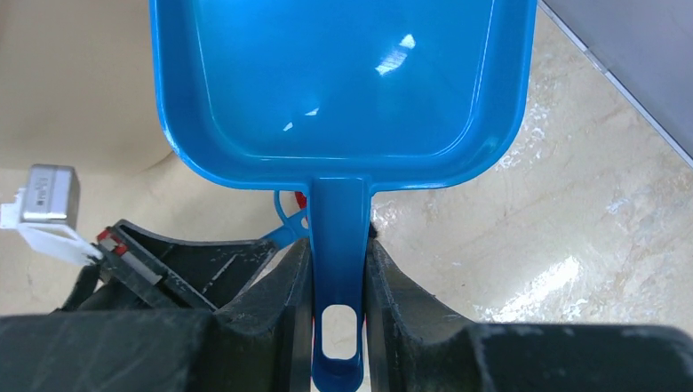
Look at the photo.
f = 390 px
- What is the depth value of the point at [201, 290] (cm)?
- 27.5 centimetres
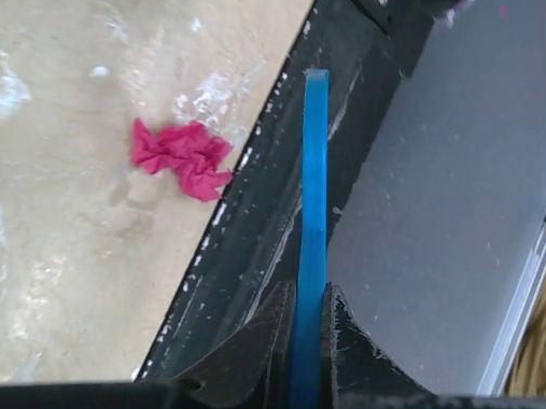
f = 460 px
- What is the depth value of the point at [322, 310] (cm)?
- 11.4 centimetres
